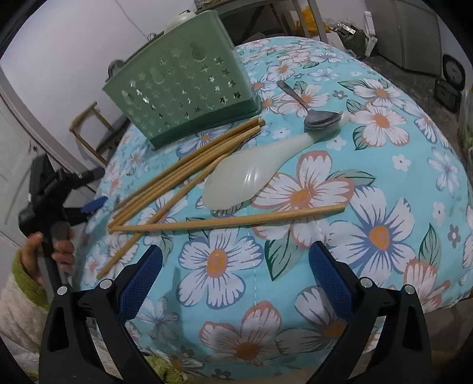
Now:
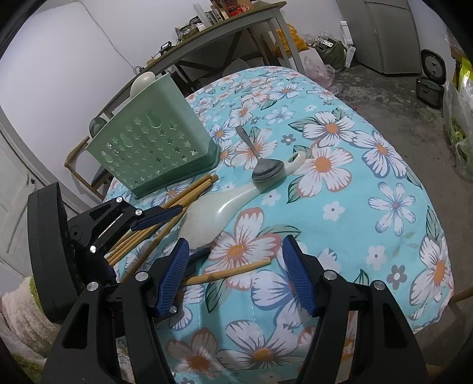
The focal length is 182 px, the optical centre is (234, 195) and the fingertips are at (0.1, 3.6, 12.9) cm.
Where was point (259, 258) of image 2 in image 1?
[332, 205]
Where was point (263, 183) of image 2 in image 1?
[318, 132]
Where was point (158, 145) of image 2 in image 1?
[195, 83]
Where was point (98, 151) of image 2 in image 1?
[117, 91]
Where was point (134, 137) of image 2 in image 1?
[167, 72]
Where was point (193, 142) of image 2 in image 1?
[238, 82]
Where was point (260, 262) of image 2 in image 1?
[333, 207]
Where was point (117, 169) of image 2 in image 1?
[137, 113]
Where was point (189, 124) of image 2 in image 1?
[237, 62]
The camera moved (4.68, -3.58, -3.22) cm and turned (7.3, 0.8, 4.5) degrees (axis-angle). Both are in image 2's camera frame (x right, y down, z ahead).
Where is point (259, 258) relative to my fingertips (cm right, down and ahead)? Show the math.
Same point in image 1: (332, 205)
Lens distortion: too large to triangulate
Depth by eye ≈ 14.2 cm
Right of the camera ≈ 2.0 cm
Down from the camera ≈ 5.2 cm
Offset = (right, down, depth) − fingertips = (2.0, 5.2, 14.2) − (0.1, 3.6, 12.9) = (1.9, 1.6, 1.3) cm
If I closed now, would that point be between the fingertips? no
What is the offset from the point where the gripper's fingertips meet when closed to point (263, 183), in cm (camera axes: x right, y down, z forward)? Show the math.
Same point in image 1: (318, 132)
Lens distortion: too large to triangulate
Depth by eye ≈ 18.4 cm
Right of the camera = (x − centre x) × depth / focal length = (263 − 234) × 18.4 / 182 = 2.9 cm
Down from the camera = (y − centre y) × depth / focal length = (183 − 195) × 18.4 / 182 = -1.2 cm
Offset = (right, down, depth) − fingertips = (2.9, -1.2, 18.4) − (0.1, 3.6, 12.9) = (2.8, -4.8, 5.5) cm
If I closed now, would that point be between the fingertips? no
